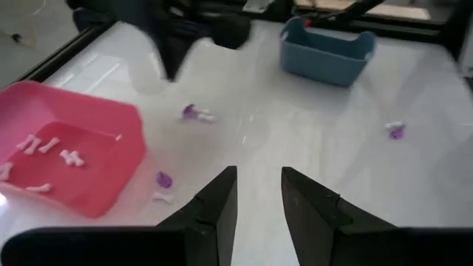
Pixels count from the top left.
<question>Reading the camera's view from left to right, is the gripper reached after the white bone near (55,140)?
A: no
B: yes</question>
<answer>B</answer>
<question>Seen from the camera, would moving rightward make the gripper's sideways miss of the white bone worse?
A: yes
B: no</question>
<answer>A</answer>
